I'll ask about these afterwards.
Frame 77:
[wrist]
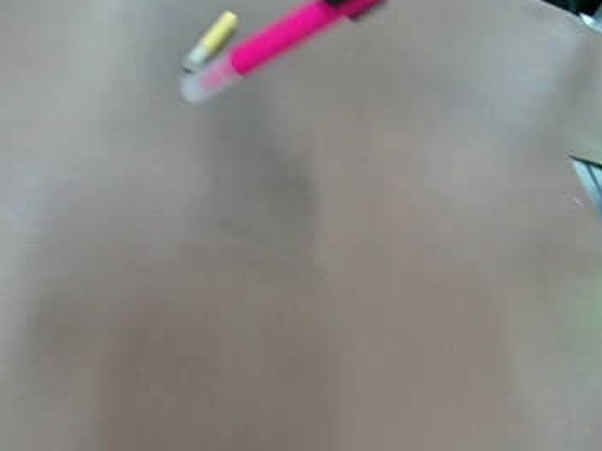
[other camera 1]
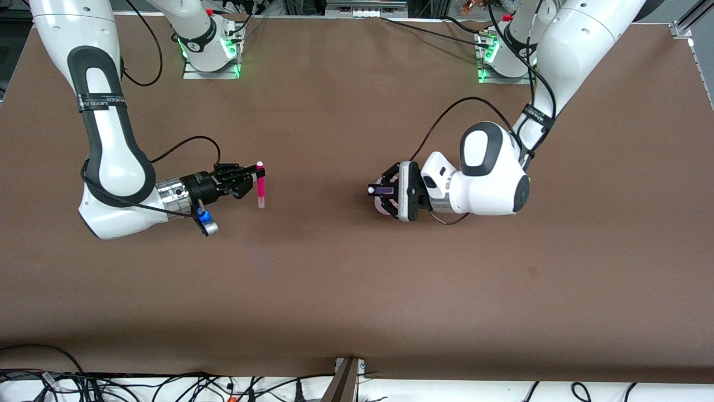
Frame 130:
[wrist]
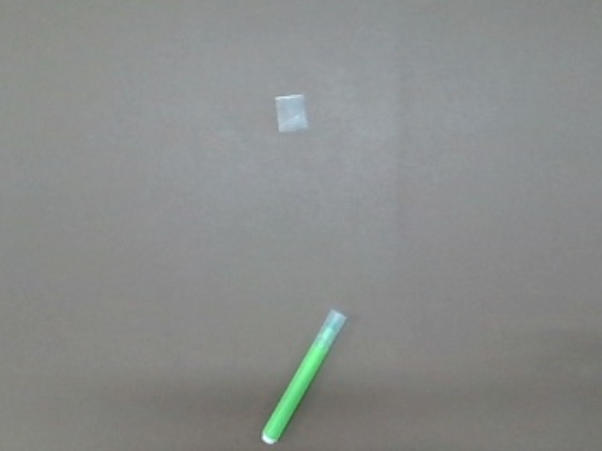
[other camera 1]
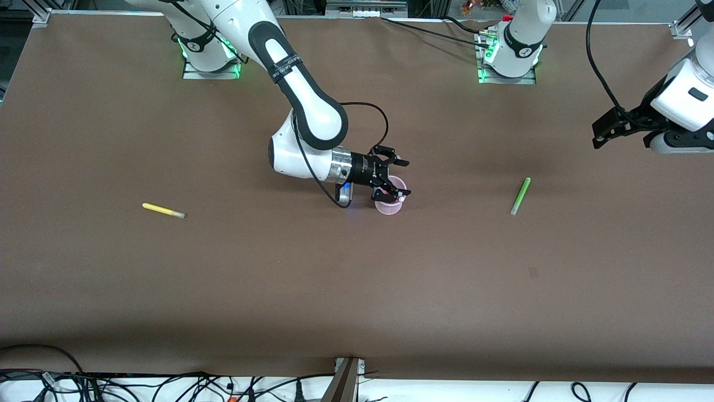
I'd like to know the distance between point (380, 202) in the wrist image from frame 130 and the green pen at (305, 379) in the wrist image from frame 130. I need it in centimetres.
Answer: 16.7
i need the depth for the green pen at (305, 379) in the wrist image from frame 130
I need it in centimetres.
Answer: 57.5
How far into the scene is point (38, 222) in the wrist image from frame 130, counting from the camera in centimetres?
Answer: 58.7
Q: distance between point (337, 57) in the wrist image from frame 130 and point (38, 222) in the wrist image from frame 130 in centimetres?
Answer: 29.6
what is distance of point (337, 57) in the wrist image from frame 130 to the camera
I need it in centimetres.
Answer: 57.5
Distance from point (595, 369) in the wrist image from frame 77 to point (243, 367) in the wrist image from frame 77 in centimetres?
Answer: 31.8
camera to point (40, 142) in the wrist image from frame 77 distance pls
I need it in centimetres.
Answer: 51.7
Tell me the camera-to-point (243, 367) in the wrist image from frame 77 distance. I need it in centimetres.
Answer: 43.0
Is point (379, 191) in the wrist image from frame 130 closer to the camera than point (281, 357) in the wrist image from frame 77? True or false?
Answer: False.
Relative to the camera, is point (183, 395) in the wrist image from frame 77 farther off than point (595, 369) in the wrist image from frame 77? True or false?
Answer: False.
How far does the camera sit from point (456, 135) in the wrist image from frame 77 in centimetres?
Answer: 77.0
